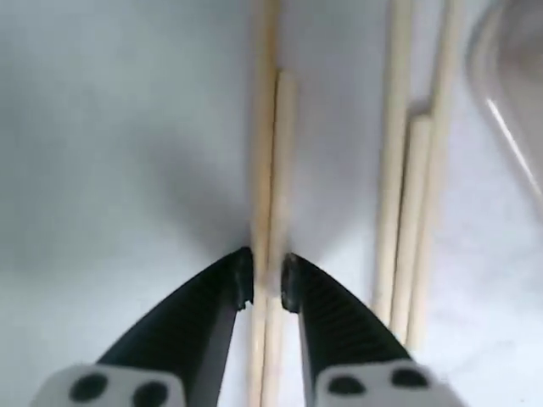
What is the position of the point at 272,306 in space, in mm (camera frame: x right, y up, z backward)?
(-3, -37, -139)

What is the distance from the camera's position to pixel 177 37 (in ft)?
0.377

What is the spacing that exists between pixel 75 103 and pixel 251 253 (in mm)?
74

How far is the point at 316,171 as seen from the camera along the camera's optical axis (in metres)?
0.131

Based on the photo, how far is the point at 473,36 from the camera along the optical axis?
0.379 feet

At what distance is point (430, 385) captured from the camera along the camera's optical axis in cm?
7.6

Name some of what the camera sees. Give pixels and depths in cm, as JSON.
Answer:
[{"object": "bench", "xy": [103, 128], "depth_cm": 12.3}]

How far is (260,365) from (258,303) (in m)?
0.029

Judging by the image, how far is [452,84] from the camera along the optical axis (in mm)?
120

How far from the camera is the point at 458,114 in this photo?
123mm

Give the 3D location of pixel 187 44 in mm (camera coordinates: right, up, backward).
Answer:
(-28, 48, -116)

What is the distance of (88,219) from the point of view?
0.436ft

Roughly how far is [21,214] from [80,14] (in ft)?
0.227

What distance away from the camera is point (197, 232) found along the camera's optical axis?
136 mm

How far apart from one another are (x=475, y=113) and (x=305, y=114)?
55 millimetres
